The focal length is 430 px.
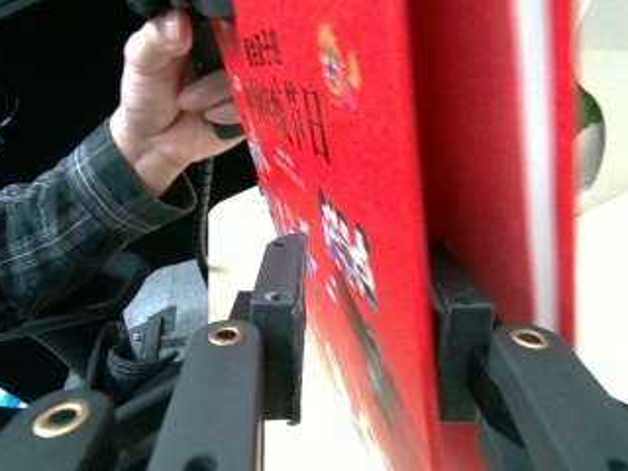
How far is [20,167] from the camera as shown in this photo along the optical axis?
3.690 feet

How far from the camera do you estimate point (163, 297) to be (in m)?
1.575

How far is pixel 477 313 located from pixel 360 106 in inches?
1.62

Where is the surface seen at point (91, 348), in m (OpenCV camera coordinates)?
(-0.265, 0.134, 0.501)

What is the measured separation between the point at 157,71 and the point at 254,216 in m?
0.282

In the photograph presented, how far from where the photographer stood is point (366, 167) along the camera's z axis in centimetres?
7.8

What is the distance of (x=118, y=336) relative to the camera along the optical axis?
0.434m

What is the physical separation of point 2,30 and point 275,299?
4.044 feet

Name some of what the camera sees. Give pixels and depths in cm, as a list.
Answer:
- book [366, 197]: 8.3 cm

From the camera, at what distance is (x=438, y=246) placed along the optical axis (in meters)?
0.107

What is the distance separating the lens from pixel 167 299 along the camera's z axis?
5.085ft

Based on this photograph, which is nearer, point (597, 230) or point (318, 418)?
point (318, 418)

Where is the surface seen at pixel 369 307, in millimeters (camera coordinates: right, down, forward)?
(14, 18, 105)

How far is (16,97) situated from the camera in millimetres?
1044

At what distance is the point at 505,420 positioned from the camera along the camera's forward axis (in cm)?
6.7

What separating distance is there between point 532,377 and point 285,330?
4.0 cm

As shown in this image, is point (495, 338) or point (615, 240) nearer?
point (495, 338)
